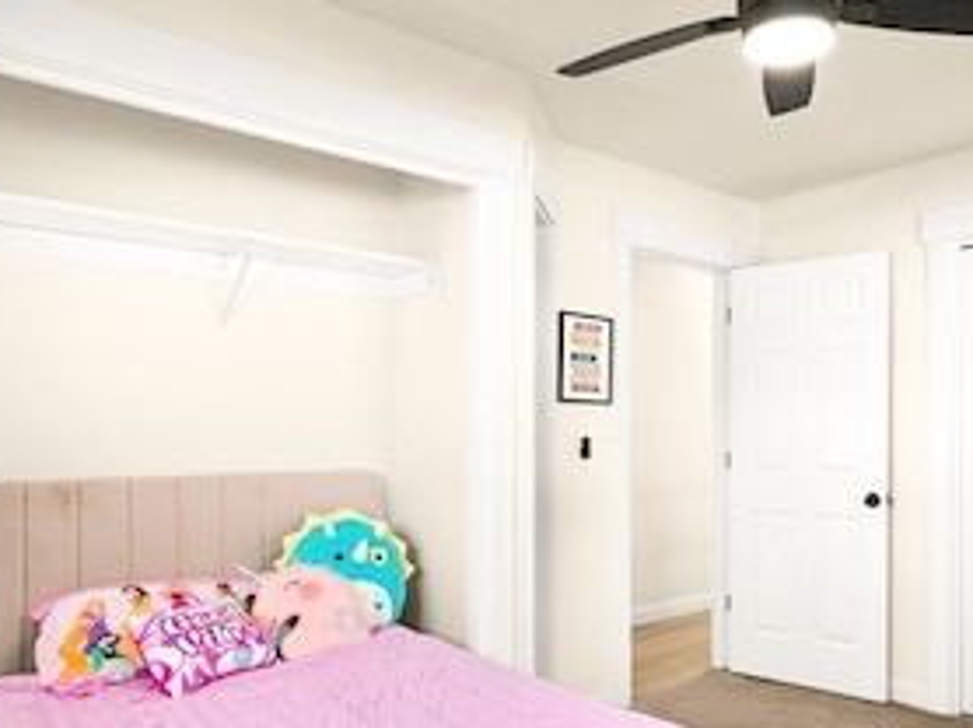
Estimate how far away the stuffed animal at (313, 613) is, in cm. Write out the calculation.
Opposite edges: (249, 613), (375, 613)
Real size ≈ 37.8 cm
Size in pixels = 375 − 249 = 126 px
Focal length ≈ 850 px
Distance from the camera = focal length × real size / size in pixels = 850 × 37.8 / 126 = 255.0 cm
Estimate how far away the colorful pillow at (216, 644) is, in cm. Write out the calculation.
Opposite edges: (141, 669), (264, 627)
Real size ≈ 34.8 cm
Size in pixels = √((264 − 141)² + (669 − 627)²) = 130 px
Distance from the camera = focal length × real size / size in pixels = 850 × 34.8 / 130 = 227.5 cm
